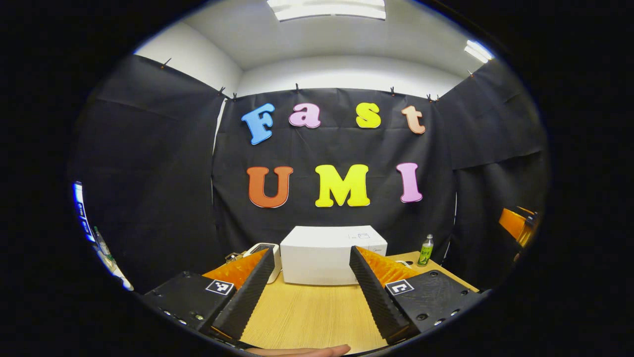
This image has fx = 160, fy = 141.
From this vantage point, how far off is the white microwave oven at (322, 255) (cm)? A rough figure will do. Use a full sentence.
From the viewpoint of this photo, the white microwave oven at (322, 255) is 52 centimetres away.

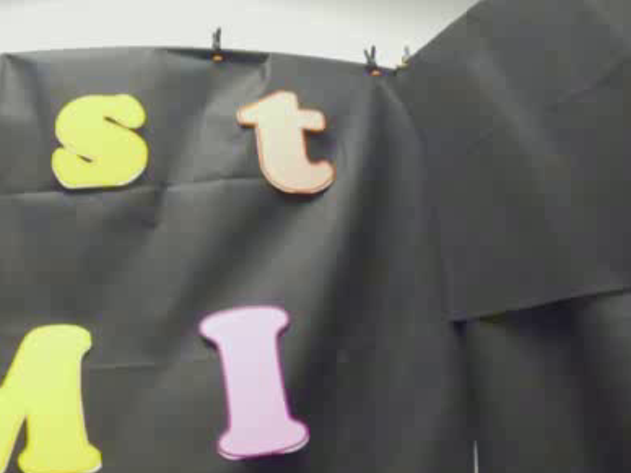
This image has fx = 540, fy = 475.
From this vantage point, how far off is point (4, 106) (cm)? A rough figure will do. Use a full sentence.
From the viewpoint of this photo, point (4, 106) is 93 centimetres away.

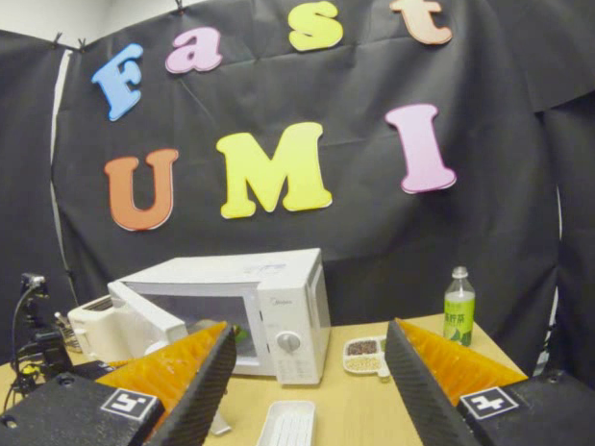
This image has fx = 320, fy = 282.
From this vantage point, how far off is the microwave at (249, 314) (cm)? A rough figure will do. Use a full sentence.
From the viewpoint of this photo, the microwave at (249, 314) is 53 centimetres away.

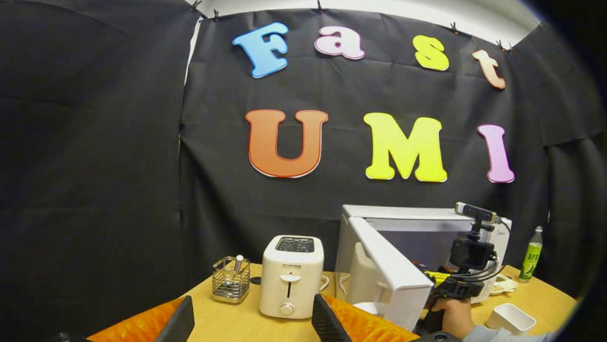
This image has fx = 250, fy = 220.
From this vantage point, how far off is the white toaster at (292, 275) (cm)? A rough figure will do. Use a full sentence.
From the viewpoint of this photo, the white toaster at (292, 275) is 40 centimetres away.

